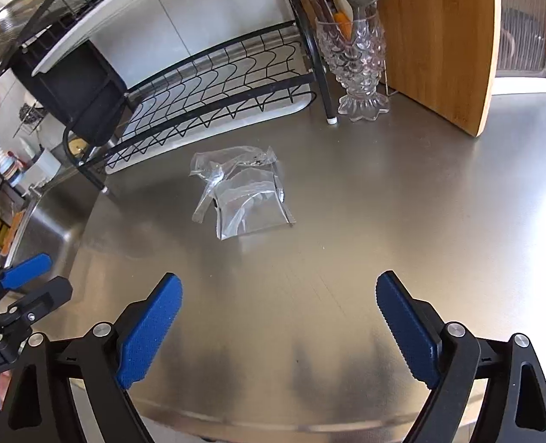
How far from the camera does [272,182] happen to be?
10.15 inches

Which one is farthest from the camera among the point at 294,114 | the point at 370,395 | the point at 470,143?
the point at 294,114

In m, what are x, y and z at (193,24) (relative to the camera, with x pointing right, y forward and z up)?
(-0.158, 0.390, 0.377)

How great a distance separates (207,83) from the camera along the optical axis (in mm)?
405

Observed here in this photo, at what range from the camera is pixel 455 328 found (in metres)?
0.067

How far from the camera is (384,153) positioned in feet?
0.840

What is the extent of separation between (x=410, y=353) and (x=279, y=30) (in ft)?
1.669

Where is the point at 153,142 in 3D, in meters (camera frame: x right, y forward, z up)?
(-0.181, 0.356, 0.117)

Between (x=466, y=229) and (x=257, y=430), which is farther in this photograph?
(x=466, y=229)

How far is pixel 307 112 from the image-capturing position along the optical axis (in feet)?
1.077

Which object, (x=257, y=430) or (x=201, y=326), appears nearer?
(x=257, y=430)

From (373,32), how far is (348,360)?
290mm

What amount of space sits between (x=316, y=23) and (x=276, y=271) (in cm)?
25.2

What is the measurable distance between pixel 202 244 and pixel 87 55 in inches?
18.60

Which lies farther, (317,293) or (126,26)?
(126,26)

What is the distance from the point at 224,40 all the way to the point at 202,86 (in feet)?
0.405

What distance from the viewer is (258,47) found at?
16.53 inches

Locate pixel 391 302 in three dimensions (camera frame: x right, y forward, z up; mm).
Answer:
(47, 94, -33)

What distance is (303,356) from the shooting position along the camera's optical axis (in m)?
0.182

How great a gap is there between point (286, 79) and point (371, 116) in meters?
0.113

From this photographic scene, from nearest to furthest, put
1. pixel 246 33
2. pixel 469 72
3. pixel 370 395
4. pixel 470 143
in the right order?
pixel 370 395, pixel 469 72, pixel 470 143, pixel 246 33

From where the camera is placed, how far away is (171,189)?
337 millimetres

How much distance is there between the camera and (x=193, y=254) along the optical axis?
0.878 ft
